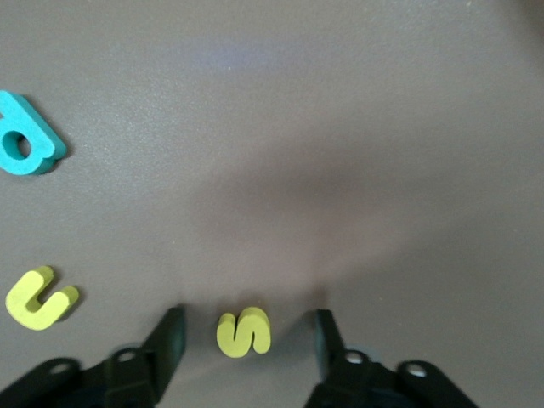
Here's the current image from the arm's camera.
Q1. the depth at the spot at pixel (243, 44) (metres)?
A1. 0.138

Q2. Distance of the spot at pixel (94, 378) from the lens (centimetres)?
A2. 10.6

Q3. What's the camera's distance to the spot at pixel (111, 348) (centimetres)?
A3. 15.7

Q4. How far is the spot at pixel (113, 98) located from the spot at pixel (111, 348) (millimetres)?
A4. 116

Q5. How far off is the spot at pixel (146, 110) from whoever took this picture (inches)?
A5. 5.6

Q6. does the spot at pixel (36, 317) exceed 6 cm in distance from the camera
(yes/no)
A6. yes

